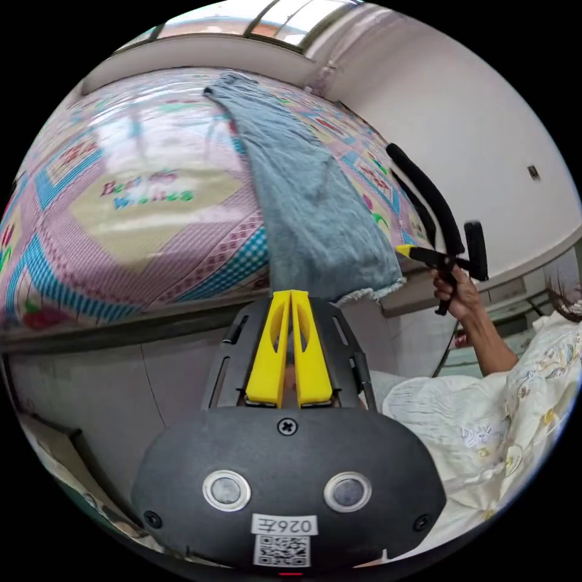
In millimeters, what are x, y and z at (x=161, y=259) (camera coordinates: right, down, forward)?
(-129, -36, 135)

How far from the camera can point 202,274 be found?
0.547 feet

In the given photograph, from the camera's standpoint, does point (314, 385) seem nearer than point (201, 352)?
Yes

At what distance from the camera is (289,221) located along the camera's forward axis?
0.201m

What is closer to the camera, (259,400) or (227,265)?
(259,400)

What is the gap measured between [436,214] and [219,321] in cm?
92.6

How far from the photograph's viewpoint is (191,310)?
0.953ft

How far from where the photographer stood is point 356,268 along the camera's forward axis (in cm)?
25.4

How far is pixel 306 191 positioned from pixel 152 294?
257mm

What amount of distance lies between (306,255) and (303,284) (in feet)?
0.119

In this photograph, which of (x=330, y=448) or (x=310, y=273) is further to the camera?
(x=310, y=273)

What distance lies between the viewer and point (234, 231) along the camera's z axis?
17.3 cm

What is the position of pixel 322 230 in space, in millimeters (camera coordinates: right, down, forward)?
(41, -93, 228)

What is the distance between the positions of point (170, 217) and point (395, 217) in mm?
562

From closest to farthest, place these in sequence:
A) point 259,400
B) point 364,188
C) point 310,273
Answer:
point 259,400 < point 310,273 < point 364,188

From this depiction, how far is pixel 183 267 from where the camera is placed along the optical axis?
15.1cm

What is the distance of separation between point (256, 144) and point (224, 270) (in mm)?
232

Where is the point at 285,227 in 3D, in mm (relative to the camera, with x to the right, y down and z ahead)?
(-10, -84, 198)

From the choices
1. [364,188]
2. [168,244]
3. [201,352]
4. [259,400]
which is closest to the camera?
[259,400]

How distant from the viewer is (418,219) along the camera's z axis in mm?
596

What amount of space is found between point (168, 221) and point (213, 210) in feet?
0.170

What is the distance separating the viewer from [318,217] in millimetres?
235

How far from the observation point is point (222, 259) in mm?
169
